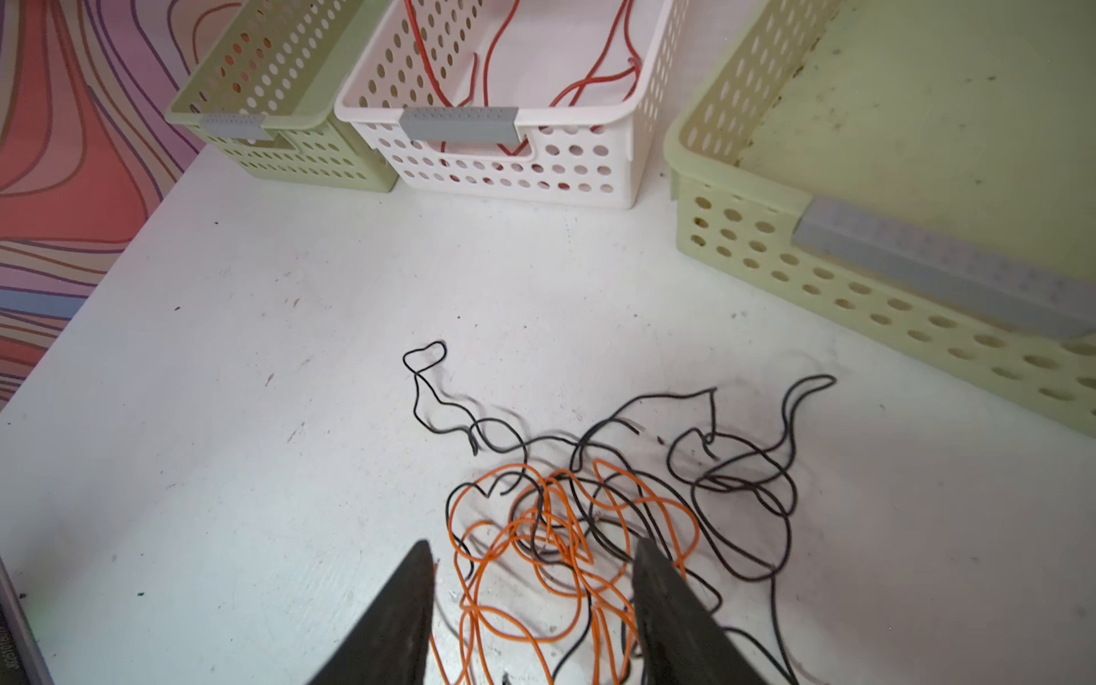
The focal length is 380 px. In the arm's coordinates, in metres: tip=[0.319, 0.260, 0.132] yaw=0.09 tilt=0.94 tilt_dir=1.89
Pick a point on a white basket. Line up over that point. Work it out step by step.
White basket: at (580, 162)
Spot straight below the gripper: (590, 543)
Gap right in the picture ≈ 0.015 m (as if seen from straight overhead; perspective puts the point's pixel left of the landing spot)
Gap up in the picture ≈ 0.193 m
Picture right, in the arm's axes = (cos(yaw), sin(yaw)) = (cos(0.09), sin(0.09)) = (0.996, 0.090)
Picture up, in the arm's axes = (-sin(yaw), cos(yaw)) = (-0.090, 0.996)
Move = gap right · picture right + gap up · picture up = 0.015 · (0.996, 0.090) + 0.193 · (-0.090, 0.996) = (-0.002, 0.194) m
New position = tip + move = (0.319, 0.260) + (-0.002, 0.194) = (0.317, 0.454) m
Length of the move = √((-0.002)² + 0.194²) = 0.194 m
Lined up to begin with (within 0.02 m)? 0.194 ≥ 0.02, so no
